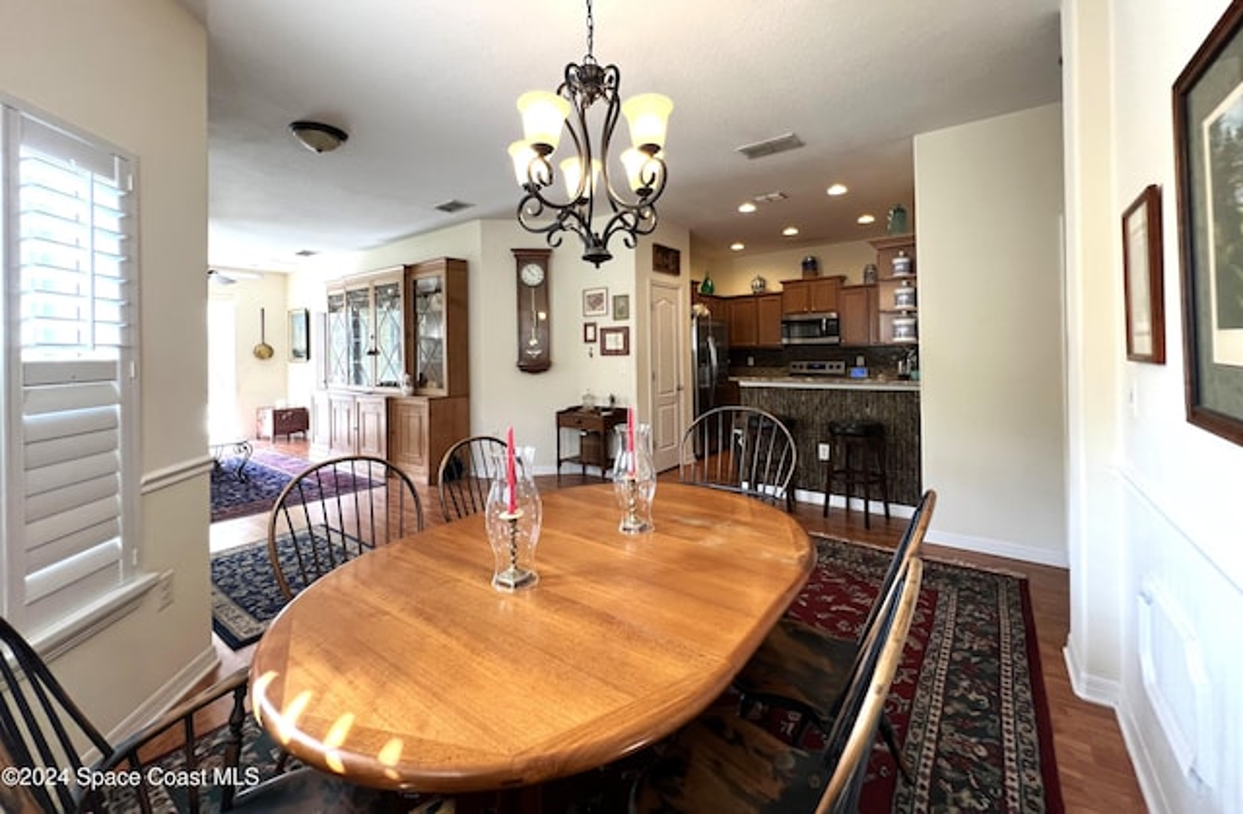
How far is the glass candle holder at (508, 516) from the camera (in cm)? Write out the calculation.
Endpoints: (515, 449), (515, 590)
Physical size ≈ 34.1 cm
Size in pixels = 590 - 449 = 141 px
Focal length ≈ 540 px
Depth = focal length · physical size / size in pixels = 540 · 34.1 / 141 = 130.6 cm
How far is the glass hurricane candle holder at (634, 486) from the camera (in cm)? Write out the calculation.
Endpoints: (634, 426), (634, 534)
Physical size ≈ 34.4 cm
Size in pixels = 534 - 426 = 108 px
Depth = focal length · physical size / size in pixels = 540 · 34.4 / 108 = 172.0 cm
